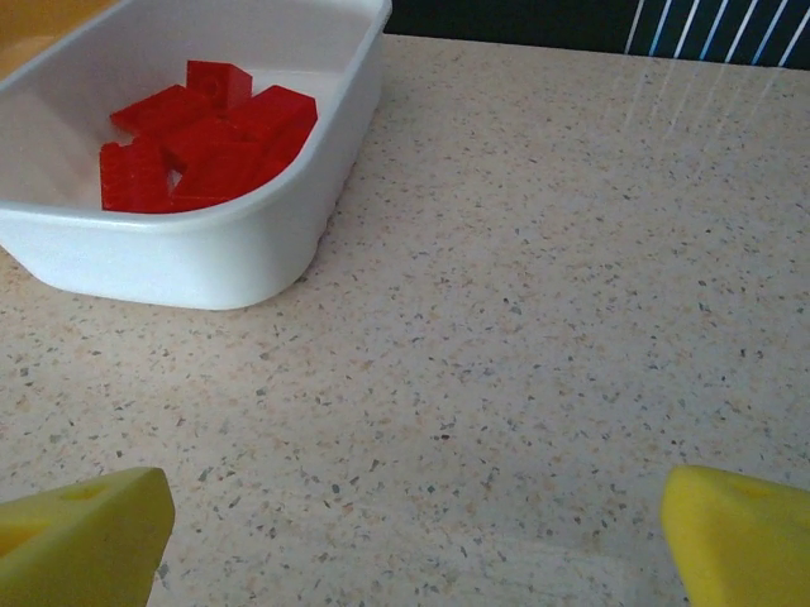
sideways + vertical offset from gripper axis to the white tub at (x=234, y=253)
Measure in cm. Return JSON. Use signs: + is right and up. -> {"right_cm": -6.7, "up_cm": 0.8}
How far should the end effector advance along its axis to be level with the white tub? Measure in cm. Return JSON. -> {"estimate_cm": 10.8}
